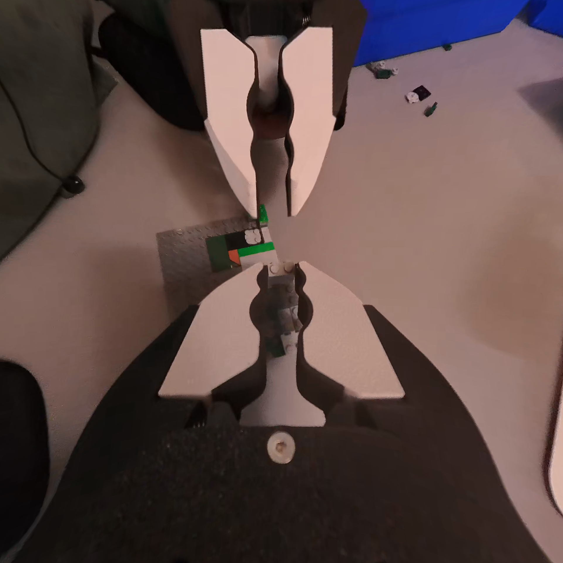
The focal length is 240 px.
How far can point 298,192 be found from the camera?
13.6 centimetres

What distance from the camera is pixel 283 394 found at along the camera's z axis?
18.8cm

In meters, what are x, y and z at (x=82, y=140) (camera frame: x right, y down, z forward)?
(-0.186, -0.132, 0.221)

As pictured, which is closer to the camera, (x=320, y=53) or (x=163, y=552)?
(x=163, y=552)

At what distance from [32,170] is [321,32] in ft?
0.77

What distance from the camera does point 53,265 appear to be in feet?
0.65

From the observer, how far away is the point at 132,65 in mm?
238

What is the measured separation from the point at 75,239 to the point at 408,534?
10.64 inches

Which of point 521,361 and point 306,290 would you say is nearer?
point 306,290

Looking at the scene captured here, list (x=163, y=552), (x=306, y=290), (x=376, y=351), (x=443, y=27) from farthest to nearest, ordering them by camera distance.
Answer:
(x=443, y=27)
(x=306, y=290)
(x=376, y=351)
(x=163, y=552)

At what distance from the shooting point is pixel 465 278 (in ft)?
0.75

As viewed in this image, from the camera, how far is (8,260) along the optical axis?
0.639 feet

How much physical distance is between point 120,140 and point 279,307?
0.23m

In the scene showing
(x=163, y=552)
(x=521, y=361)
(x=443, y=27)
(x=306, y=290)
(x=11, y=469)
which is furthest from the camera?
(x=443, y=27)

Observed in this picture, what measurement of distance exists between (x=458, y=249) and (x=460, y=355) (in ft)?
0.34

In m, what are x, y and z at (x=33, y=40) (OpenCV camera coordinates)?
(-0.176, -0.172, 0.168)

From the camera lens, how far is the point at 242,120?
125mm

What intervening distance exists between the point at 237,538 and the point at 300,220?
0.714 feet

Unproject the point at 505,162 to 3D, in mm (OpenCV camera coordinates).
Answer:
(258, -137, 271)

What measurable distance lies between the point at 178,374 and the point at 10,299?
0.22 m

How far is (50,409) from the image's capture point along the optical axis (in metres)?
0.17

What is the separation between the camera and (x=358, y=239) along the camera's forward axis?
22.9 centimetres

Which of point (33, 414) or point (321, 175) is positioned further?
point (321, 175)
